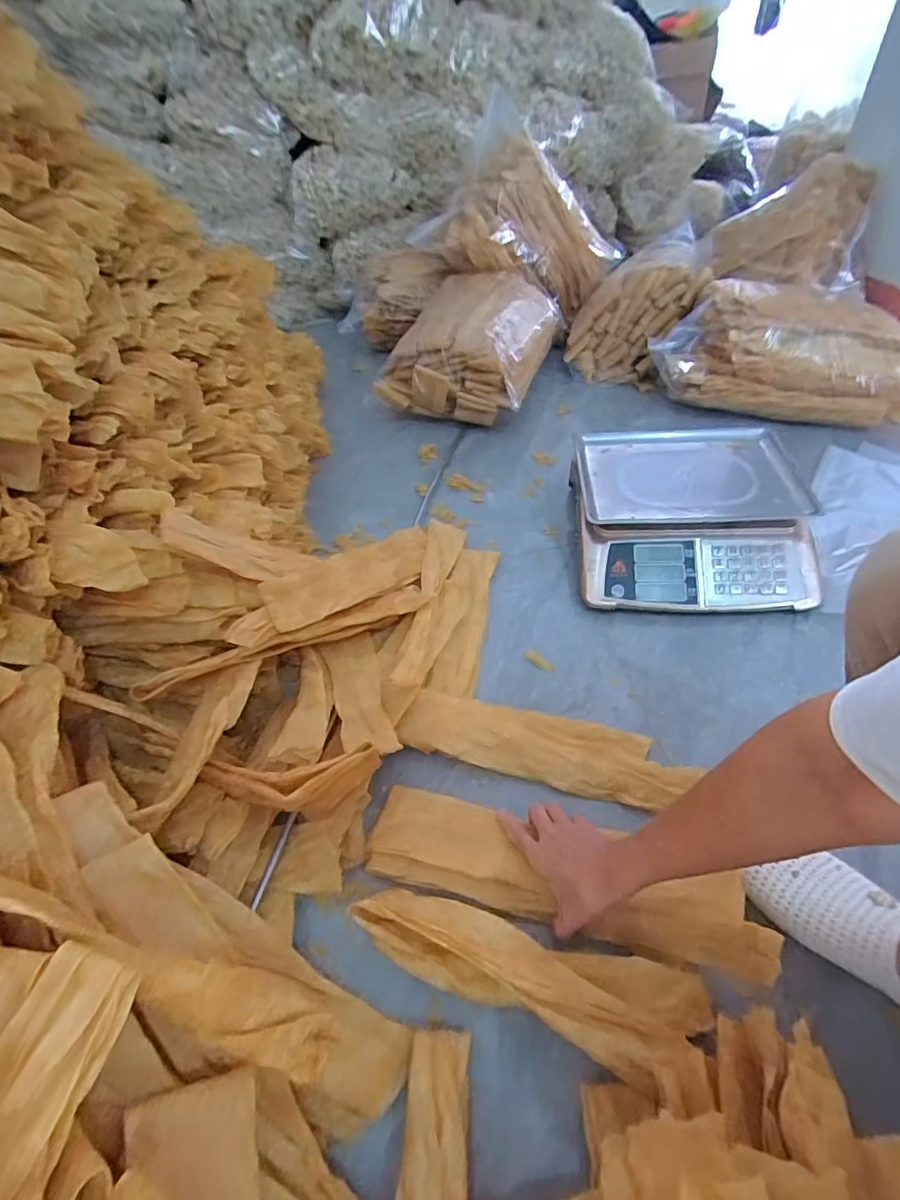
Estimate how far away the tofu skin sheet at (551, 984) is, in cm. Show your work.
Edges: (352, 908), (710, 1028)
Real size ≈ 34.4 cm
Size in pixels = √((710 - 352)² + (1028 - 908)²) = 378 px
Focal length ≈ 530 px
Distance = focal length × real size / size in pixels = 530 × 34.4 / 378 = 48.2 cm
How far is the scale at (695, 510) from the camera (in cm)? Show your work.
Edges: (575, 507), (819, 508)
Real size ≈ 39.2 cm
Size in pixels = √((819 - 575)² + (508 - 507)²) = 244 px
Distance = focal length × real size / size in pixels = 530 × 39.2 / 244 = 85.1 cm
